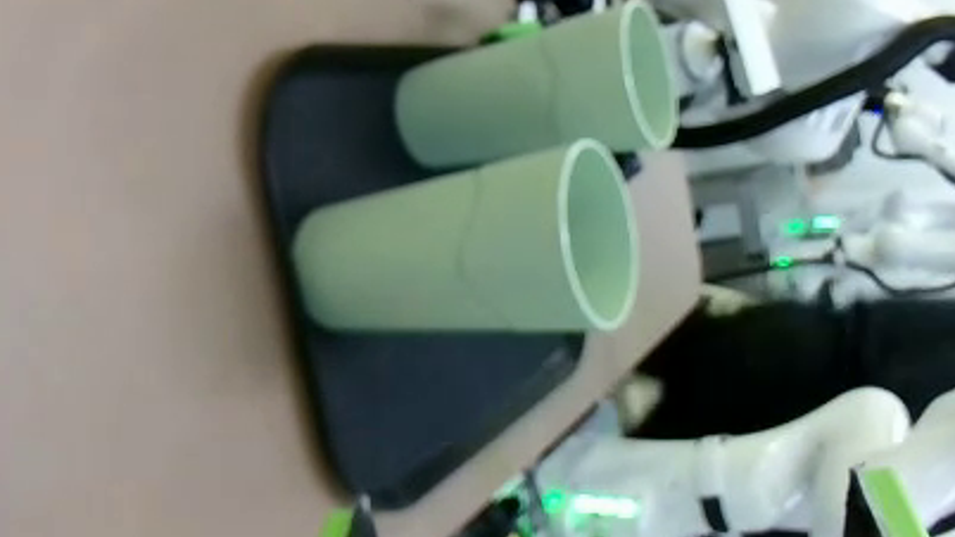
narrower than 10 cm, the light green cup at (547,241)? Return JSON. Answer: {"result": true}
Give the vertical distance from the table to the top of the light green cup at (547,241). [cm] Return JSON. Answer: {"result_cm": 16.1}
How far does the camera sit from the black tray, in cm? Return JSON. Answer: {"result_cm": 49.4}
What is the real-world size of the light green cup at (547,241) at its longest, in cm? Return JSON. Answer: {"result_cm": 17.1}
